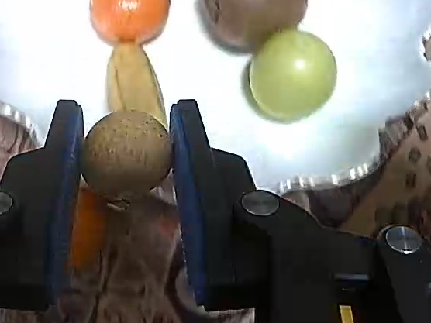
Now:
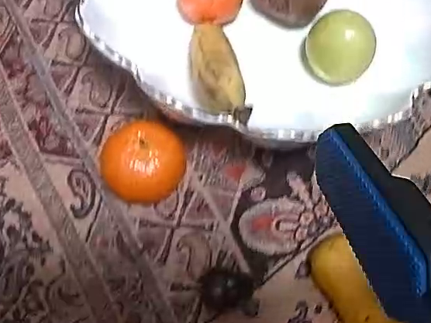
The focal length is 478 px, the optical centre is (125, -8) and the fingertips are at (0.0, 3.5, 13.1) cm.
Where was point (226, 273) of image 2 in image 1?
out of view
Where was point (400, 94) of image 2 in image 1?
[365, 126]
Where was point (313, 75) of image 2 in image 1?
[260, 112]
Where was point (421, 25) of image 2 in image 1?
[386, 35]
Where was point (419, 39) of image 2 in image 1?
[384, 54]
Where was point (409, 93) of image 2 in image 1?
[376, 123]
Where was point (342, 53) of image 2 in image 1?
[293, 84]
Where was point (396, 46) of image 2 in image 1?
[357, 66]
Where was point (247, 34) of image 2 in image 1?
[179, 59]
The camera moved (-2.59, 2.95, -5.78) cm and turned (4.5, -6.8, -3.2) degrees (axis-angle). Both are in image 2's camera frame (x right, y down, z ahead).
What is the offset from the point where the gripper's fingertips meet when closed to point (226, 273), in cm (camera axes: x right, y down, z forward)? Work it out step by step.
Match in image 1: out of view, so can't triangulate
Depth ≈ 20.8 cm
Right of the camera ≈ 5.1 cm
Down from the camera ≈ 14.2 cm
Offset = (right, down, depth) - fingertips = (5.1, 14.2, 20.8) - (0.0, 3.5, 13.1) = (5.1, 10.7, 7.7) cm
Between the fingers? no
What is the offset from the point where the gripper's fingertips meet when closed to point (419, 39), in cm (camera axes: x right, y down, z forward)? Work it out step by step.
Match in image 1: (384, 54)
Lens distortion: significant, but it mostly cancels in the depth
Without the rotation = (384, 54) rotated by (-4.5, 6.8, 3.2) degrees = (462, 116)
Disparity in y = 116 - 39 = 77 px
Pixels from centre = 116 - (-8) = 124 px
Depth = (focal length × move down - pixels from centre × move ahead) / disparity = (478 × 2.95 - 124 × (-5.78)) / 77 = (1410.1 - (-716.72)) / 77 = 2126.82 / 77 = 27.6 cm
Right of the camera ≈ 19.8 cm
Down from the camera ≈ 3.2 cm
Offset = (right, down, depth) - fingertips = (19.8, 3.2, 27.6) - (0.0, 3.5, 13.1) = (19.8, -0.3, 14.5) cm
Between the fingers? no
